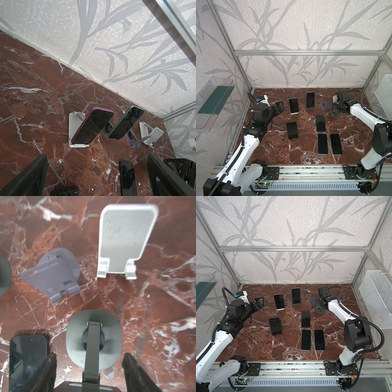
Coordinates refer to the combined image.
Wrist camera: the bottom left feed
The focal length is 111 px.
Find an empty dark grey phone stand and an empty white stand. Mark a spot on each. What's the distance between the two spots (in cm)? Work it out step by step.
Empty dark grey phone stand: at (74, 331), depth ≈ 16.4 cm
Empty white stand: at (125, 236), depth ≈ 14.8 cm
Offset across the image ≈ 14.3 cm
Depth offset = 16.4 − 14.8 = 1.6 cm
Total distance = √(offset across the image² + depth offset²) = √(14.3² + 1.6²) = 14.4 cm
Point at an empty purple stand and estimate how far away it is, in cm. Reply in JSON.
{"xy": [57, 275], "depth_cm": 15.8}
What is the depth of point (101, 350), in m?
0.161
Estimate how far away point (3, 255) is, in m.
0.233
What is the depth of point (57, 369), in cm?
20.2
